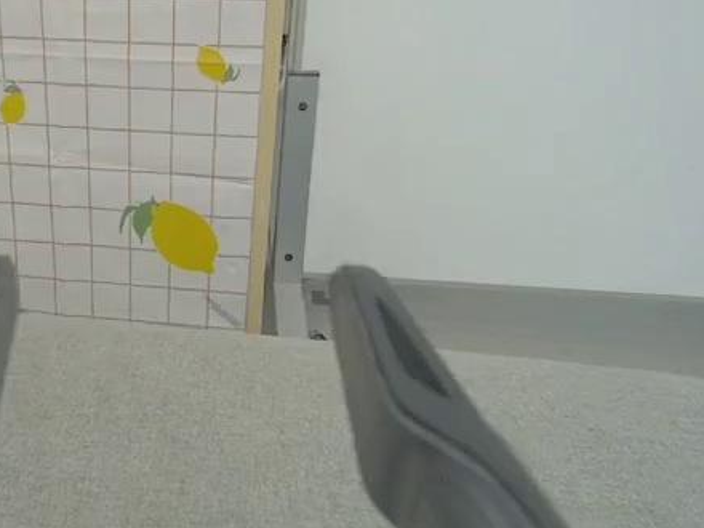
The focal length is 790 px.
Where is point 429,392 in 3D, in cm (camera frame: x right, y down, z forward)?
(0.8, 1.3, 8.9)

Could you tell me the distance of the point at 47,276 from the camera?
3.055ft

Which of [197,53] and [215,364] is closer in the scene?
[215,364]

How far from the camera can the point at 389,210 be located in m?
1.126

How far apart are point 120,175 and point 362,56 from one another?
0.352 m

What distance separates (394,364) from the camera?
0.093 m

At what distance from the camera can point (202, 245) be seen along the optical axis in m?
0.931

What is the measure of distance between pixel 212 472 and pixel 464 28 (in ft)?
2.677

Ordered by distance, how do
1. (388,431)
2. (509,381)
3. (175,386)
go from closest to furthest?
(388,431)
(175,386)
(509,381)

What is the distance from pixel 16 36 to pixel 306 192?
425 millimetres

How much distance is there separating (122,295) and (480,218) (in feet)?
1.625

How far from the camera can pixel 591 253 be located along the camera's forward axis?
117.7 centimetres

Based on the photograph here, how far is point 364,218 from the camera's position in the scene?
44.40 inches

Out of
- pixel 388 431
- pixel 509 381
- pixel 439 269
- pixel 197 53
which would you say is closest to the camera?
pixel 388 431

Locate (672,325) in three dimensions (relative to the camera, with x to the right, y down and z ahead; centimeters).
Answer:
(42.8, 8.1, 123.5)

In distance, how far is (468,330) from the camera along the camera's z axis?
1.214 m

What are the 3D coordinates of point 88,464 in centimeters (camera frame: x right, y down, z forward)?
(-10.8, 8.5, 32.2)

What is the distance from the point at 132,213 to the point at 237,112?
176 mm

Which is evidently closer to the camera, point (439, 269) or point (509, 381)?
point (509, 381)

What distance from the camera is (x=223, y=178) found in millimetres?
898

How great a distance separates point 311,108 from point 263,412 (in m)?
0.702

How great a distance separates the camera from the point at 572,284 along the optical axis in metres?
1.196
